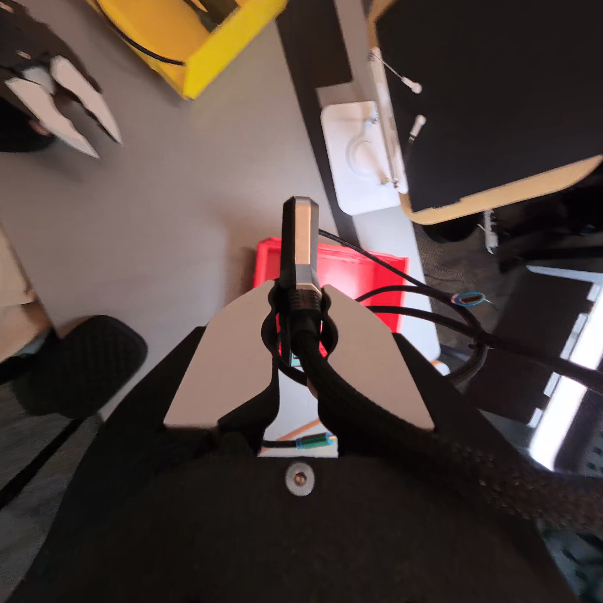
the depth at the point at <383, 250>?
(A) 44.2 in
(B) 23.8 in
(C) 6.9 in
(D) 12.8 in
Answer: (B)
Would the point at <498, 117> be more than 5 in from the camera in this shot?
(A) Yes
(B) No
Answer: (A)
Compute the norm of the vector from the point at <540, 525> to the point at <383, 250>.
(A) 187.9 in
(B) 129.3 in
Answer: (B)
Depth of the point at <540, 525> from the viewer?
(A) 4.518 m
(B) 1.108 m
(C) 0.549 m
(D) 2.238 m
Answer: (D)
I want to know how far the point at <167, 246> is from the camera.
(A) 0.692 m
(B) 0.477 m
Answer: (B)
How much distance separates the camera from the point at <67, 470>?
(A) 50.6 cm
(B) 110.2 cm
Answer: (B)
